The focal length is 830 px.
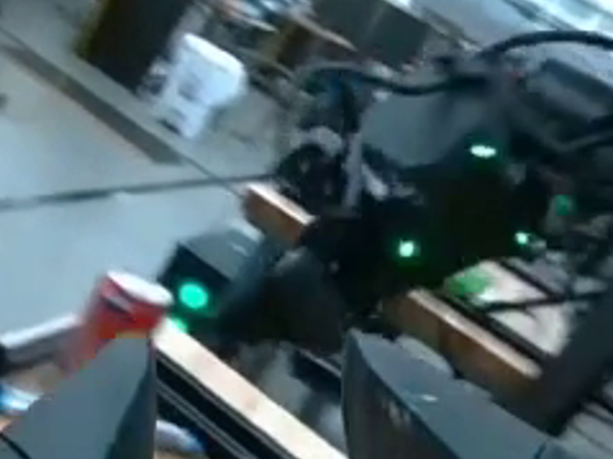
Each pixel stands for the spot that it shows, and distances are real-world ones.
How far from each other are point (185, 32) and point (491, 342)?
14.528 feet

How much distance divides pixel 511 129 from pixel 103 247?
311.4cm

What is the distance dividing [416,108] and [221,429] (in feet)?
1.483

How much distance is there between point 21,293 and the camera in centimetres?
269.2

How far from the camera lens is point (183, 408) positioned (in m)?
0.778

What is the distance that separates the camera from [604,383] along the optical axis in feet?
2.239

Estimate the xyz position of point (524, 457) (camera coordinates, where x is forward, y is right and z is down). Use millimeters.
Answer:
(75, 18, 20)

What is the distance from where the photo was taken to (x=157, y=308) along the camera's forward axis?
67.9 centimetres

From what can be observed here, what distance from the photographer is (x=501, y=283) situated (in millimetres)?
1973

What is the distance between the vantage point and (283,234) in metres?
1.827

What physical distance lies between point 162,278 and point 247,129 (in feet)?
12.136

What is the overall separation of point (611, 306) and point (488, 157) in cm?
31.5

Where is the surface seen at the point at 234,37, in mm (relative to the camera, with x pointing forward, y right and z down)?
(5724, -511, -1326)

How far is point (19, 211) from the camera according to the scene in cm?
323.5

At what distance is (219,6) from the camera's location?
566.9cm

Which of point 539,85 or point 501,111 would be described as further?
point 539,85

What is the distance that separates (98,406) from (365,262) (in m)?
0.411

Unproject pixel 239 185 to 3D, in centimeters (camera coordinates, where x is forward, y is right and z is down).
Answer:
(541.8, -45.1, -28.4)

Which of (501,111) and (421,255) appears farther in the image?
(421,255)

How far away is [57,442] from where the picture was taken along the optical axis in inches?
2.77
